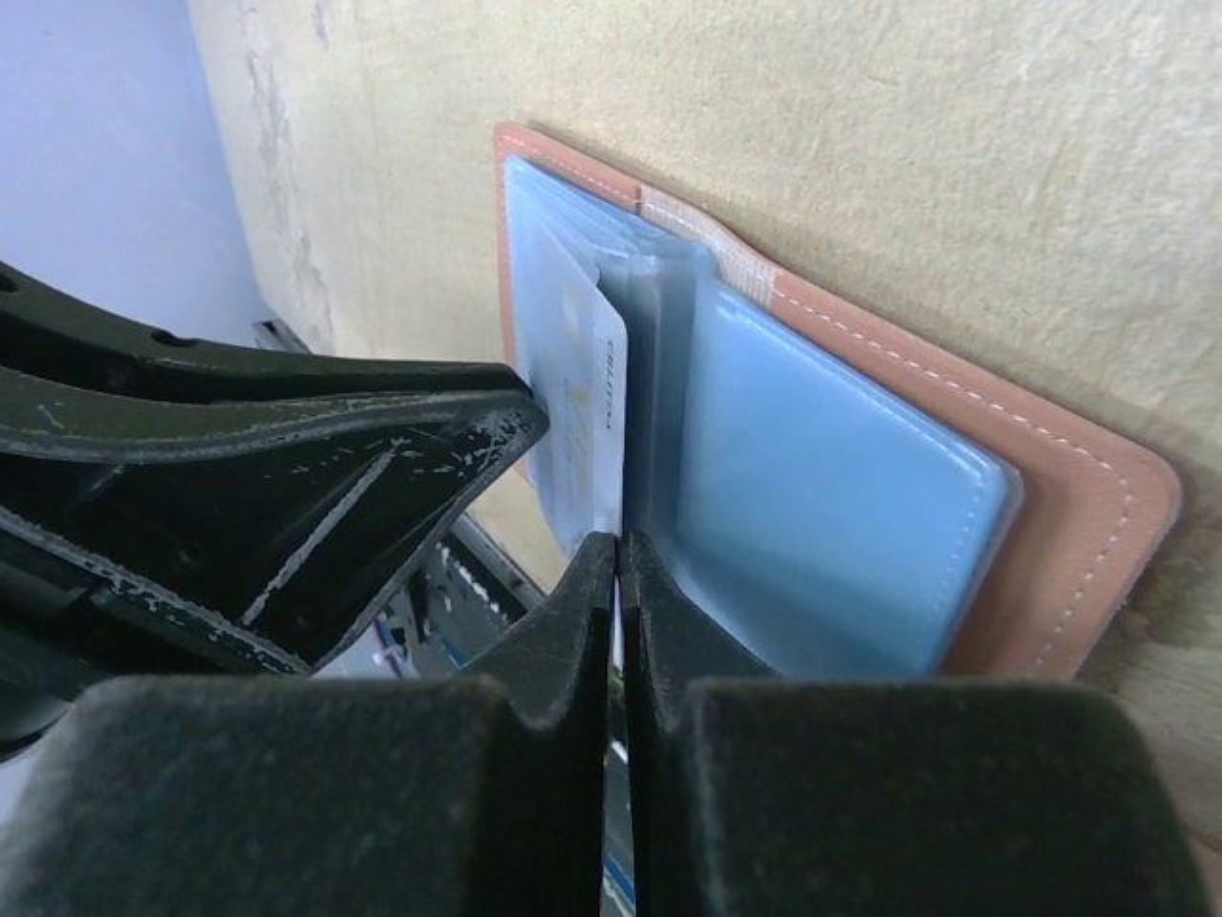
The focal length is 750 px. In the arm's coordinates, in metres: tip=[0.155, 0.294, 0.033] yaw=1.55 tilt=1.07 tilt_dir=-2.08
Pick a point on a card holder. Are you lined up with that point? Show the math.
Card holder: at (821, 514)
Going straight down, the gripper lands at: (683, 525)
Offset right in the image: about 0.037 m
Offset up in the image: about 0.021 m
Image right, in the arm's axes = (cos(yaw), sin(yaw)) = (cos(1.55), sin(1.55)) = (0.021, 1.000)
Image up, in the arm's axes = (-sin(yaw), cos(yaw)) = (-1.000, 0.021)
Move = offset right * image right + offset up * image up = 0.037 * (0.021, 1.000) + 0.021 * (-1.000, 0.021) = (-0.020, 0.037) m
Target = tip + move = (0.155, 0.294) + (-0.020, 0.037) = (0.135, 0.331) m
Length of the move = sqrt((-0.020)^2 + 0.037^2) = 0.042 m
Lined up (within 0.02 m)? 0.042 >= 0.02, so no
